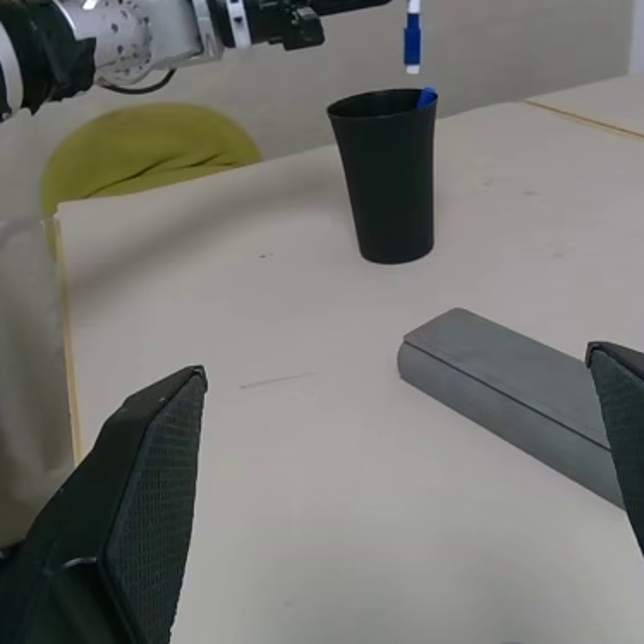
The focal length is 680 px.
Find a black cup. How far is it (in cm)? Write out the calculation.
Pixel: (383, 134)
Opposite edges: (382, 91), (382, 263)
Apparent size = 263 - 91 = 172 px
True size ≈ 13.1 cm
Distance = focal length × true size / apparent size = 680 × 13.1 / 172 = 51.8 cm
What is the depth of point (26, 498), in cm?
128.9
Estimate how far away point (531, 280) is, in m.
0.48
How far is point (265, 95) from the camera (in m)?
1.09
